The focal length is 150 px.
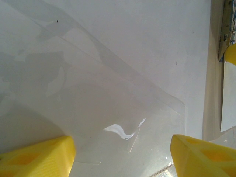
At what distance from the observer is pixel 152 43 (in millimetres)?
117

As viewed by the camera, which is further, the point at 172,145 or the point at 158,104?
the point at 158,104

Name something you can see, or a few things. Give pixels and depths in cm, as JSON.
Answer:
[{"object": "files", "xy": [111, 103], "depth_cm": 10.4}]

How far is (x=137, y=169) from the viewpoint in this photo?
0.128 meters

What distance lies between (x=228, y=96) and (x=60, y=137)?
0.224 m

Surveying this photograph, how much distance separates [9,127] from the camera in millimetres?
73

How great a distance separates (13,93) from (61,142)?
0.117 ft

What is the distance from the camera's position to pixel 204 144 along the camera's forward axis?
2.94 inches

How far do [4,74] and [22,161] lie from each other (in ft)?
0.138

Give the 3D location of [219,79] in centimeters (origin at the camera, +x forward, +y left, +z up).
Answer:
(18.5, -13.1, 1.1)

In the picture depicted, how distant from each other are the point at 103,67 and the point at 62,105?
0.035m

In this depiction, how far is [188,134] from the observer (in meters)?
0.164

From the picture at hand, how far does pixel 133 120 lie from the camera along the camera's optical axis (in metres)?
0.117

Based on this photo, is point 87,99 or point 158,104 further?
point 158,104

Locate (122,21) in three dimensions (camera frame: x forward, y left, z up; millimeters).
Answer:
(100, -3, 46)

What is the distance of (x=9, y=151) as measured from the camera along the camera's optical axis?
74 mm

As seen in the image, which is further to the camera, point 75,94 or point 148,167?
point 148,167

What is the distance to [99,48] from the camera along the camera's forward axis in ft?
0.307
